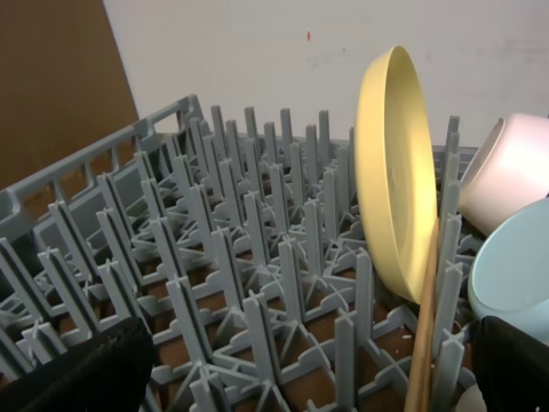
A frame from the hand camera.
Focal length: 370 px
> How big is the sideways gap from the hand to the yellow plate at (389, 218), and which way in centimeters? Roughly is fine. Just the number. Count right as positive.
5
> Depth estimate for the yellow plate at (389, 218), please. In centimeters, please. Roughly is fine. Just the number.
21
